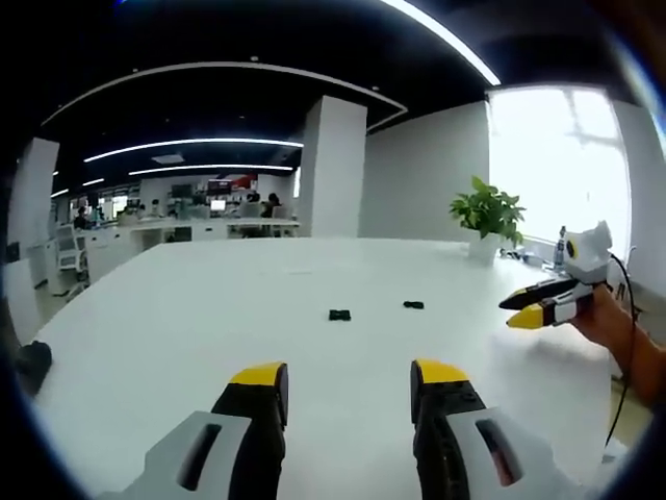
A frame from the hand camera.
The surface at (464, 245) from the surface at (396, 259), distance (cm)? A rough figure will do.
93 centimeters
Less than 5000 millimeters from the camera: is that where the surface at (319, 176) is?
yep
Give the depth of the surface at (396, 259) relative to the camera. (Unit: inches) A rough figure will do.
27 inches
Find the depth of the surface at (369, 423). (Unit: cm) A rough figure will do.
13 centimeters
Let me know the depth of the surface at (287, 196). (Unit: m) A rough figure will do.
5.37 meters
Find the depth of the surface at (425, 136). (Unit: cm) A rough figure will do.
249 centimeters
